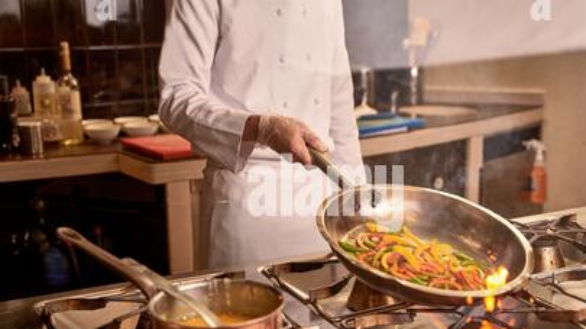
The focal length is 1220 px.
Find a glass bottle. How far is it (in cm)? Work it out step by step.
Location: (68, 100)
Edge pixels: (64, 42), (73, 144)
Span in the image = √((73 − 64)² + (144 − 42)²) = 102 px
Physical span ≈ 29.0 cm
Distance = focal length × physical span ÷ span in the image = 1220 × 29.0 ÷ 102 = 346.9 cm
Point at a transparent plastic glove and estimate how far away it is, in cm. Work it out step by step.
Location: (290, 138)
Edge pixels: (261, 125), (324, 152)
Span in the image = √((324 − 261)² + (152 − 125)²) = 69 px
Physical span ≈ 11.0 cm
Distance = focal length × physical span ÷ span in the image = 1220 × 11.0 ÷ 69 = 194.5 cm
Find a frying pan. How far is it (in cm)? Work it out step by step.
Location: (424, 225)
Edge pixels: (323, 205), (531, 265)
Span in the image = √((531 − 323)² + (265 − 205)²) = 216 px
Physical span ≈ 35.2 cm
Distance = focal length × physical span ÷ span in the image = 1220 × 35.2 ÷ 216 = 198.8 cm
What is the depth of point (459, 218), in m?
1.993
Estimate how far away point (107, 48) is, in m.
3.872
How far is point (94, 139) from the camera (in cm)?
344.1
